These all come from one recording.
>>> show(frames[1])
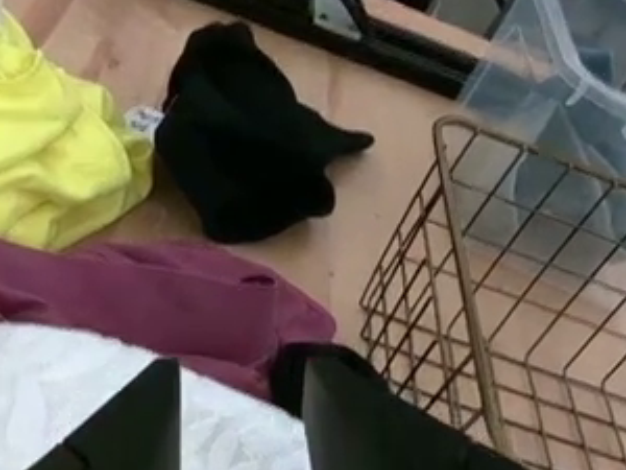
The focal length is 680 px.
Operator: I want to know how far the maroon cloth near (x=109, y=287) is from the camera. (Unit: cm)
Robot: ~29.1 cm
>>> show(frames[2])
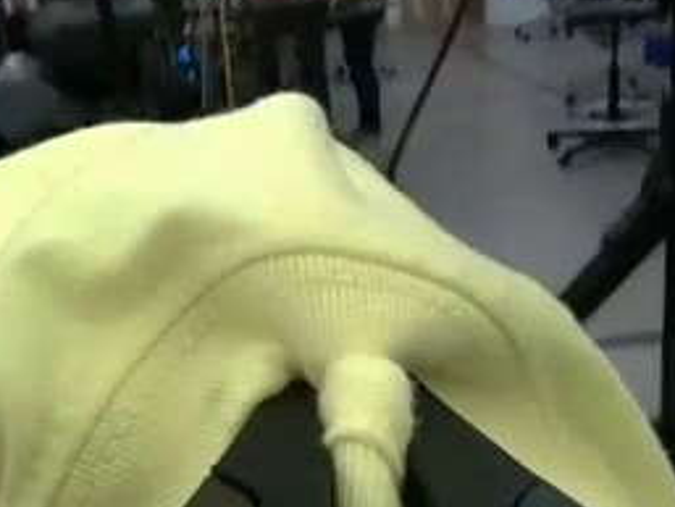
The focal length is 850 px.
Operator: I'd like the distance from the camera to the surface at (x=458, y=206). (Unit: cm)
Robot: ~367.3 cm
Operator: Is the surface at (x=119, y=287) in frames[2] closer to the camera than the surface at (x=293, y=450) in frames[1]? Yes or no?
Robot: Yes
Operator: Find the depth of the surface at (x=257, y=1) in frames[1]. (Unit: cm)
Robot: ~64.7 cm
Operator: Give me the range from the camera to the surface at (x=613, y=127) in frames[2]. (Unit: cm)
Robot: ~420.5 cm
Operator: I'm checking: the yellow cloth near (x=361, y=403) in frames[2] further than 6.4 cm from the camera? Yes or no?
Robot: Yes
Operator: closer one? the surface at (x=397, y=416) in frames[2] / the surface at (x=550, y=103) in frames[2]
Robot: The surface at (x=397, y=416) in frames[2]
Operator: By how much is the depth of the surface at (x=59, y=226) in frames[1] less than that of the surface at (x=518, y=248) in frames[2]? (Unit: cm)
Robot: 284.1 cm
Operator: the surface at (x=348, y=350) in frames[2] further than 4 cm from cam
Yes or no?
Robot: Yes
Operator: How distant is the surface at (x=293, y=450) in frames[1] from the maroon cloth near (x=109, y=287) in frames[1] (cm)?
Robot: ~10.8 cm
